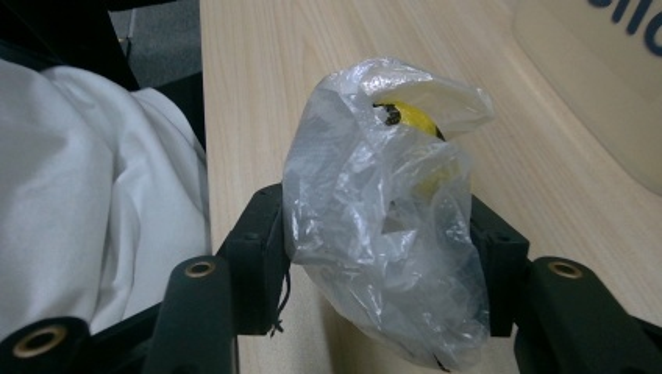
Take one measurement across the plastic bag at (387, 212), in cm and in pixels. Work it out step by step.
True size ≈ 4.4 cm
Endpoints: (284, 211), (468, 214)
Apparent size = √((468 - 284)² + (214 - 211)²) = 184 px
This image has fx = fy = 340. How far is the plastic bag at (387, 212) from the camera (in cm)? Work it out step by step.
Depth = focal length · true size / apparent size = 340 · 4.4 / 184 = 8.1 cm
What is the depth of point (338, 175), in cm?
8.0
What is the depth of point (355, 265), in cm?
7.4
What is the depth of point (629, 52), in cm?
12.7
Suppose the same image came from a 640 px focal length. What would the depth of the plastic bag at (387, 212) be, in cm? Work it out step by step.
Depth = focal length · true size / apparent size = 640 · 4.4 / 184 = 15.3 cm
